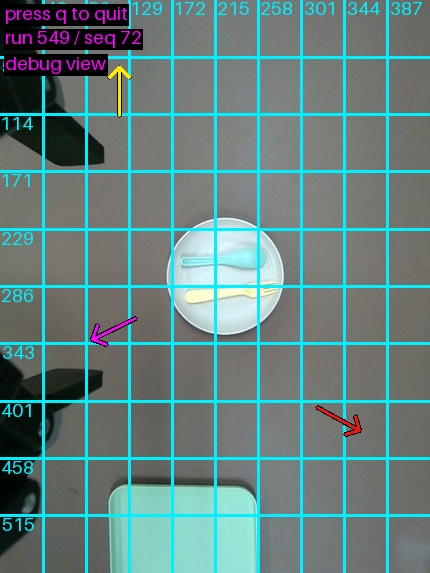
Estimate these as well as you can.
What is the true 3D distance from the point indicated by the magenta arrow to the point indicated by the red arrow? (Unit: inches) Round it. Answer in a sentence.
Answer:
The distance is about 19 inches.
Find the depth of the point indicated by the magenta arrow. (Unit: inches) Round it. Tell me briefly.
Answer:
Roughly 25 inches.
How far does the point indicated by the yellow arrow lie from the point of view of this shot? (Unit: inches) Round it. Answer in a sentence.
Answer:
That's 24 inches.
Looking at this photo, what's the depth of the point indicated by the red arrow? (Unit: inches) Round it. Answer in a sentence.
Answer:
The camera is 23 inches from the point indicated by the red arrow.
